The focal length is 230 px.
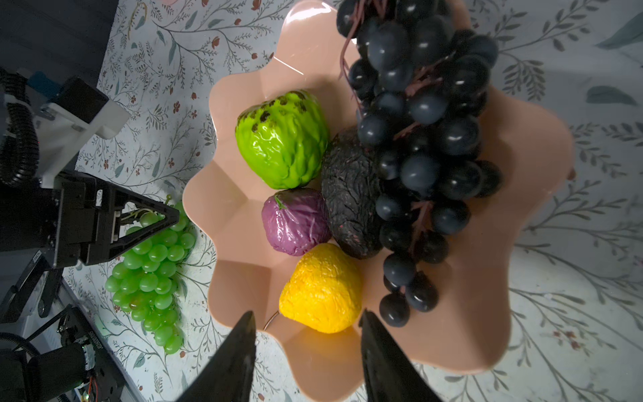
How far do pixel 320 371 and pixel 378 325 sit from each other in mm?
90

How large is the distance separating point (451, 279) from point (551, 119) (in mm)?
89

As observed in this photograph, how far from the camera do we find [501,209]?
120 millimetres

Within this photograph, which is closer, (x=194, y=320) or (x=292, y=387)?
(x=292, y=387)

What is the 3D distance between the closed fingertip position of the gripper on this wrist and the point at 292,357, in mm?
84

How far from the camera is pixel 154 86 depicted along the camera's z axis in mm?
369

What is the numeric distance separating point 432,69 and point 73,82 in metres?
0.26

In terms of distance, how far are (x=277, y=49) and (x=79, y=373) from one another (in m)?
0.52

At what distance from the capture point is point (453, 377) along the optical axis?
6.44 inches

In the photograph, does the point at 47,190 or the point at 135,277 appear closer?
the point at 47,190

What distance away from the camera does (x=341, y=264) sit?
0.15m

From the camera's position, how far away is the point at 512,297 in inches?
6.05

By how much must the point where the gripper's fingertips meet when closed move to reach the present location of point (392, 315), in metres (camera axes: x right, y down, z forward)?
(0.049, 0.016, 0.042)

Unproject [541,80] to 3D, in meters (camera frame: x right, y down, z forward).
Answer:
(0.160, -0.075, 0.156)

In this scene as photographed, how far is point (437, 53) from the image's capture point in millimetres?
102

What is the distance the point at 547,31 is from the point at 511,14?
2.7 cm

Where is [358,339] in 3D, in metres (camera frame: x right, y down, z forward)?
(0.032, 0.090, 0.153)

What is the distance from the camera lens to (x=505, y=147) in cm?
11.9

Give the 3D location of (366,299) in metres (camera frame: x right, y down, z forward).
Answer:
(0.040, 0.069, 0.161)

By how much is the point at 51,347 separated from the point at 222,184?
57.4 cm

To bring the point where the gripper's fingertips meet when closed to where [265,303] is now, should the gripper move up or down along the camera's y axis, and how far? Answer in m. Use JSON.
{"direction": "down", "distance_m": 0.033}

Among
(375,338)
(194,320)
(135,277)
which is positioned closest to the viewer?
(375,338)

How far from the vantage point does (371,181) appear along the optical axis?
0.476ft

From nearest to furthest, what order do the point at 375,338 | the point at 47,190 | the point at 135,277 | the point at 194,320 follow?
the point at 375,338
the point at 47,190
the point at 135,277
the point at 194,320

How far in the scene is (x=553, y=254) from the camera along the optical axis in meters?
0.15

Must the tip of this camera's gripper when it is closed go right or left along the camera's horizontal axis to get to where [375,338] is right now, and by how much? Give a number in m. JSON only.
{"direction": "right", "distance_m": 0.021}

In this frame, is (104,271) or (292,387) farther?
(104,271)
